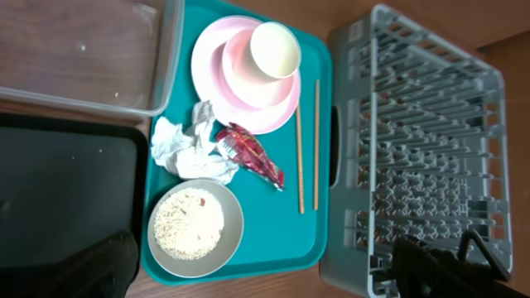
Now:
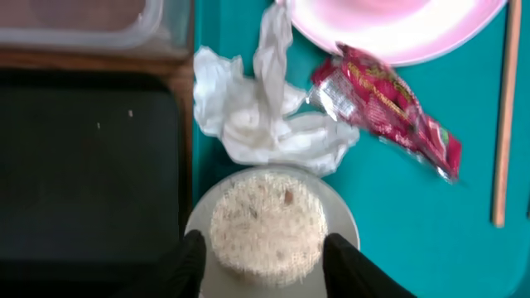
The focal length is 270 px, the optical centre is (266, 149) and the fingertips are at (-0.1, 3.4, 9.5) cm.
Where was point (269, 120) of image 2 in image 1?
[200, 156]
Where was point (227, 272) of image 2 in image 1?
[165, 252]
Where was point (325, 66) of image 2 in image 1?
[222, 132]
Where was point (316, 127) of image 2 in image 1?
[220, 161]
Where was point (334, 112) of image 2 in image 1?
[225, 155]
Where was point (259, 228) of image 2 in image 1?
[187, 221]
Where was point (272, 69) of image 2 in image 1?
[205, 131]
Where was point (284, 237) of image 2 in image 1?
[201, 226]
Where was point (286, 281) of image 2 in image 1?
[200, 254]
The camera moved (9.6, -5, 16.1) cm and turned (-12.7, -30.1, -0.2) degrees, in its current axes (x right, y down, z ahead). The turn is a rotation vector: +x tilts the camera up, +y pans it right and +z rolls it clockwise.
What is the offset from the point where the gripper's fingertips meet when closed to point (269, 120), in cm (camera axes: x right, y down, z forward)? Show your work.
Same point in image 1: (200, 156)
Lens distortion: small
With the camera's turn undone = (200, 156) rotated by (12.7, 30.1, 0.2) degrees = (346, 94)
Parallax in x = 346 - 269 = 77 px
Pixels from centre = 346 - 266 = 80 px
Depth = (focal length × move right - pixels from centre × move ahead) / parallax = (270 × 9.6 - 80 × 16.1) / 77 = (2592 - 1288) / 77 = 1304 / 77 = 16.9 cm
Right of the camera = (x - centre x) × depth / focal length = (269 - 266) × 16.9 / 270 = 0.2 cm
Down from the camera = (y - centre y) × depth / focal length = (120 - 149) × 16.9 / 270 = -1.8 cm
Offset = (right, down, depth) - fingertips = (0.2, -1.8, 16.9) - (-0.1, 3.4, 9.5) = (0.3, -5.2, 7.4) cm
Would the fingertips close on that exact spot? no
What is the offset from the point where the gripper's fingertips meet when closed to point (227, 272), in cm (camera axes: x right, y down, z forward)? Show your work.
Same point in image 1: (165, 252)
Lens distortion: small
With the camera's turn undone = (165, 252) rotated by (12.7, 30.1, 0.2) degrees = (313, 183)
Parallax in y = 183 - 272 = -89 px
Pixels from centre = 183 - 149 = 34 px
Depth = (focal length × move down - pixels from centre × move ahead) / parallax = (270 × (-5) - 34 × 16.1) / (-89) = (-1350 - 547.4) / (-89) = -1897.4 / (-89) = 21.3 cm
Right of the camera = (x - centre x) × depth / focal length = (227 - 266) × 21.3 / 270 = -3.1 cm
Down from the camera = (y - centre y) × depth / focal length = (272 - 149) × 21.3 / 270 = 9.7 cm
Offset = (right, down, depth) - fingertips = (-3.1, 9.7, 21.3) - (-0.1, 3.4, 9.5) = (-3.0, 6.3, 11.8) cm
Would the fingertips close on that exact spot? no
